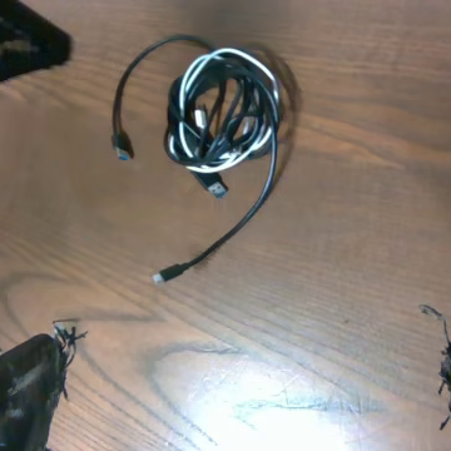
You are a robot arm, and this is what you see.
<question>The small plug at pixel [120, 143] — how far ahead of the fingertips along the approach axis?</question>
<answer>0.345 metres.</answer>
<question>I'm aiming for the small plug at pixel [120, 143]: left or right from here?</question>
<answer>Left.</answer>
